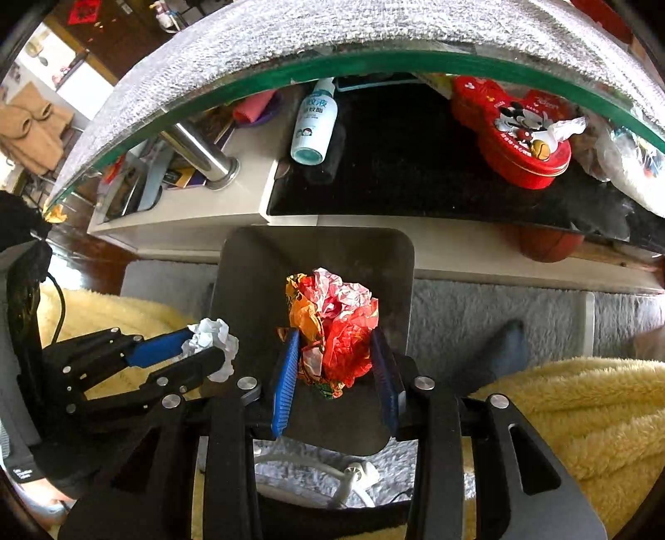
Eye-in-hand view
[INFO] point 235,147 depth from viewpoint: 30.1 centimetres
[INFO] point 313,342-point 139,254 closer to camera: point 313,342
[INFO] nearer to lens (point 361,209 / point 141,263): point 361,209
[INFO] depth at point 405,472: 32.8 centimetres
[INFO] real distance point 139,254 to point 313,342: 73.3 centimetres
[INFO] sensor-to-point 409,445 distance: 34.2 centimetres
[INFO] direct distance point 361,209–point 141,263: 72.5 centimetres
